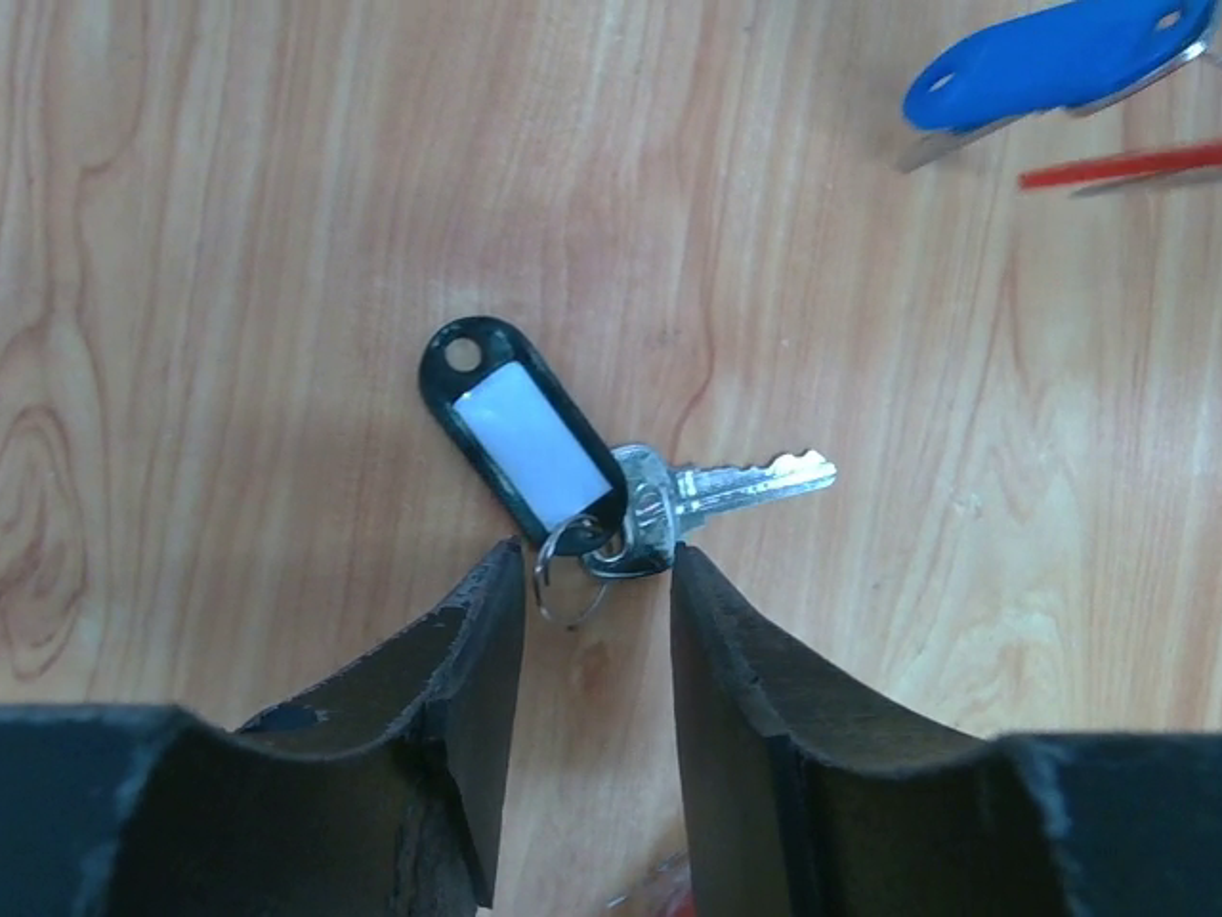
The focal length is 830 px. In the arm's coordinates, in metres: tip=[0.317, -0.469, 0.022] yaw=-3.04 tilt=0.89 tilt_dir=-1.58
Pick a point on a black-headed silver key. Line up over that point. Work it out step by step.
Black-headed silver key: at (682, 495)
Spot straight below the gripper: (593, 559)
Gap right in the picture ~ 0.017 m
Gap up in the picture ~ 0.012 m
Picture right, in the arm's axes = (cos(yaw), sin(yaw)) = (cos(-3.04), sin(-3.04)) = (-0.995, -0.101)
Picture up, in the arm's axes = (-sin(yaw), cos(yaw)) = (0.101, -0.995)
Move = gap right * picture right + gap up * picture up = 0.017 * (-0.995, -0.101) + 0.012 * (0.101, -0.995) = (-0.016, -0.014) m
New position = tip + move = (0.317, -0.469) + (-0.016, -0.014) = (0.301, -0.483) m
Distance to move = sqrt((-0.016)**2 + (-0.014)**2) = 0.021 m
Lined up before moving (within 0.02 m)? 0.021 >= 0.02, so no
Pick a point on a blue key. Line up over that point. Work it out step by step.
Blue key: at (1075, 56)
Spot straight below the gripper: (593, 559)
Gap right in the picture ~ 0.067 m
Gap up in the picture ~ 0.081 m
Picture right, in the arm's axes = (cos(yaw), sin(yaw)) = (cos(-3.04), sin(-3.04)) = (-0.995, -0.101)
Picture up, in the arm's axes = (-sin(yaw), cos(yaw)) = (0.101, -0.995)
Move = gap right * picture right + gap up * picture up = 0.067 * (-0.995, -0.101) + 0.081 * (0.101, -0.995) = (-0.058, -0.087) m
New position = tip + move = (0.317, -0.469) + (-0.058, -0.087) = (0.259, -0.556) m
Distance to move = sqrt((-0.058)**2 + (-0.087)**2) = 0.105 m
Lined up before moving (within 0.02 m)? 0.105 >= 0.02, so no
